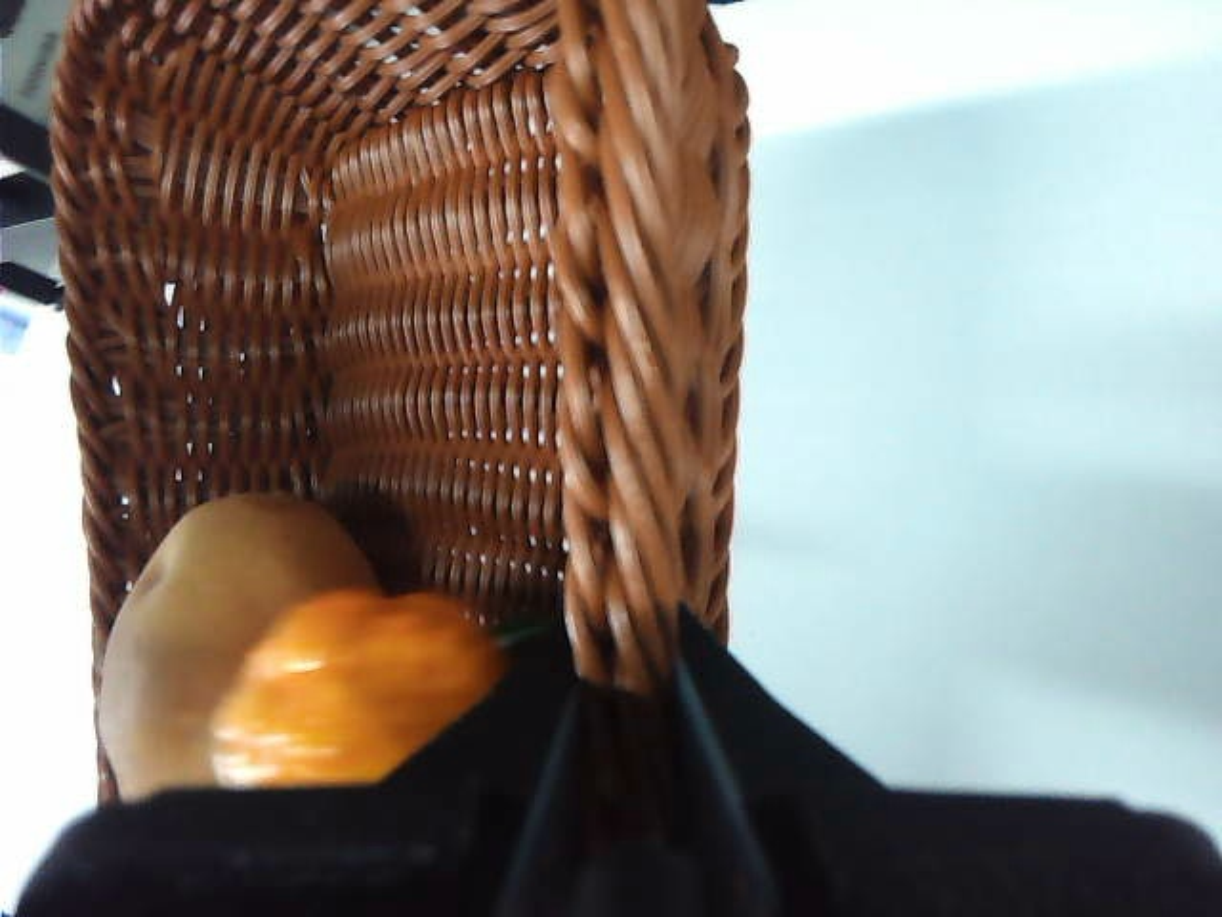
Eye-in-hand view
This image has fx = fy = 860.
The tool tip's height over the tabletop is 20.5 centimeters.
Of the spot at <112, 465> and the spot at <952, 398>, the spot at <112, 465> is higher.
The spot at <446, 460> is 16.6 centimeters above the tabletop.
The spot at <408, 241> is 18.2 centimeters above the tabletop.
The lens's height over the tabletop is 31.1 centimeters.
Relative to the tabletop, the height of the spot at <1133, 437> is 0.0 centimeters.
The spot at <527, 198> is 18.3 centimeters above the tabletop.
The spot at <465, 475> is 16.5 centimeters above the tabletop.
